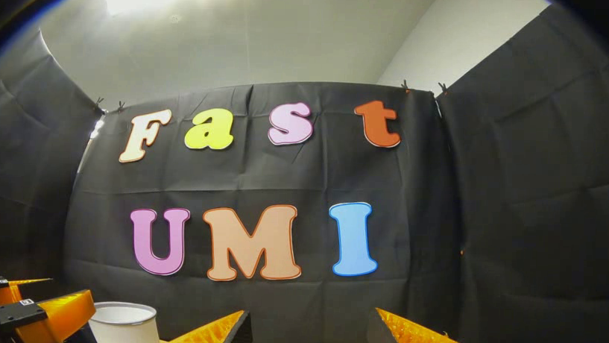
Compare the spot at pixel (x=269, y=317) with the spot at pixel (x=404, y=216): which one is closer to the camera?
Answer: The spot at pixel (x=269, y=317), I think.
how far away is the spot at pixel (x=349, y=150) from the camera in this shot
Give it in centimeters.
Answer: The spot at pixel (x=349, y=150) sits about 100.8cm away.
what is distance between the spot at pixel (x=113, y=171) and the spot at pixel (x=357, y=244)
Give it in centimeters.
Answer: Estimated: 119.2cm.
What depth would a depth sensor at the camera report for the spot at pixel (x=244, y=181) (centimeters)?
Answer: 93.1cm, roughly.
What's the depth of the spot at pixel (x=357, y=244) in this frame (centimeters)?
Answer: I'd say 81.8cm.
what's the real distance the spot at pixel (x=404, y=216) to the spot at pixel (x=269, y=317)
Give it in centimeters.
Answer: My estimate is 65.5cm.
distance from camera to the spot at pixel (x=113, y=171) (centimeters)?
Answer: 95.8cm, roughly.
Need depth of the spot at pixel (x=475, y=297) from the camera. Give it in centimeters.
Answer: Looks like 67.3cm.
